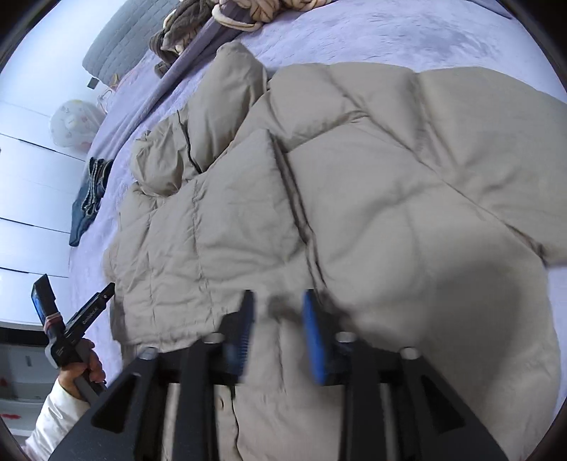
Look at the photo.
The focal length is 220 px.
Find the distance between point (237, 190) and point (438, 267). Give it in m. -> 0.138
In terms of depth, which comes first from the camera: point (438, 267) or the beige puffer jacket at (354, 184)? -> point (438, 267)
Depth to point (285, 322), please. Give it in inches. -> 5.3
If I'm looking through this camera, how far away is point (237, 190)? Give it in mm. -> 153
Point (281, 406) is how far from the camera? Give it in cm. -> 11.9
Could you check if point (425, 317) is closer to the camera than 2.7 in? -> no
